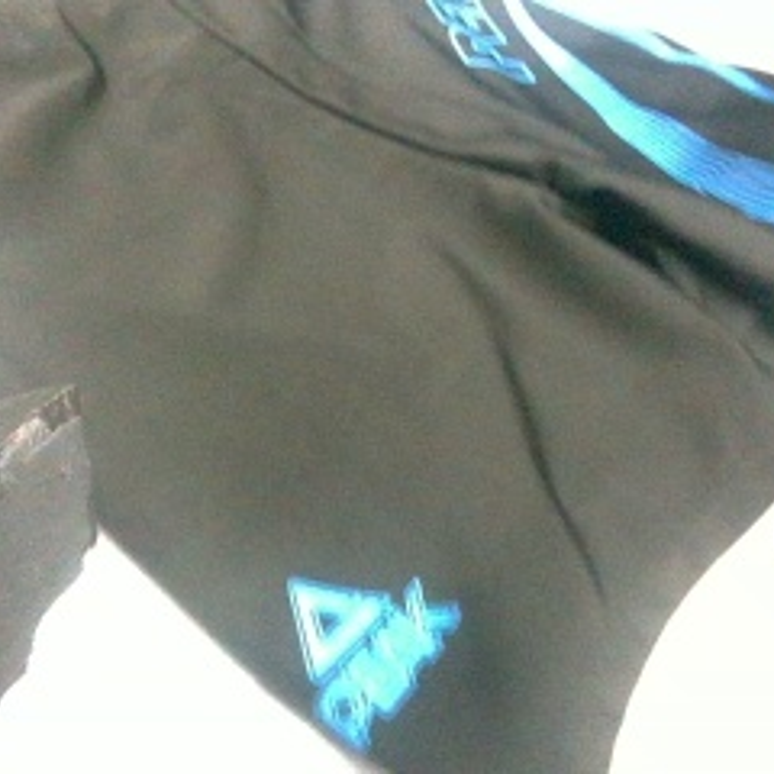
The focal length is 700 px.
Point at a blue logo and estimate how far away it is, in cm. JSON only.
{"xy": [369, 640], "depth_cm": 14.5}
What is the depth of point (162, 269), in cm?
19.3
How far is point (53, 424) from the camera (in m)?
0.08
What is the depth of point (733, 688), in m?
0.15
